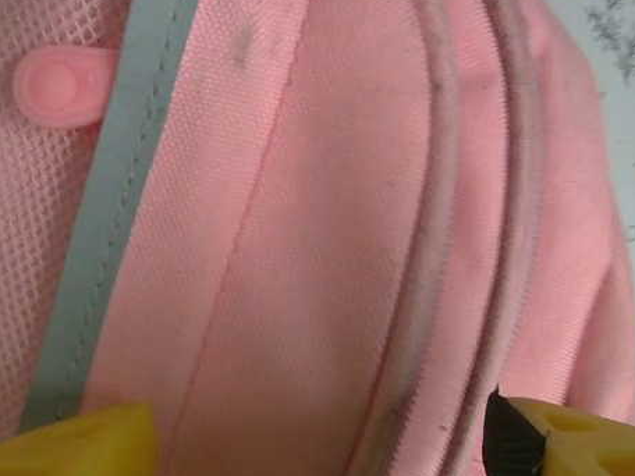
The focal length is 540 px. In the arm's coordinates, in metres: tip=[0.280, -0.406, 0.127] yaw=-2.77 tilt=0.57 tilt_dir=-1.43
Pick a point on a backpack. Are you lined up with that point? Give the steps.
Backpack: at (323, 170)
Spot straight below the gripper: (320, 418)
Error right in the image ≈ 0.000 m
Error up in the image ≈ 0.044 m
Image right, in the arm's axes = (cos(yaw), sin(yaw)) = (cos(-2.77), sin(-2.77)) = (-0.932, -0.363)
Image up, in the arm's axes = (-sin(yaw), cos(yaw)) = (0.363, -0.932)
Move = error right × image right + error up × image up = 0.000 × (-0.932, -0.363) + 0.044 × (0.363, -0.932) = (0.016, -0.041) m
Target = tip + move = (0.280, -0.406) + (0.016, -0.041) = (0.296, -0.447) m
Distance to move = √(0.016² + (-0.041)²) = 0.044 m
Lined up (within 0.02 m)? 0.044 ≥ 0.02, so no
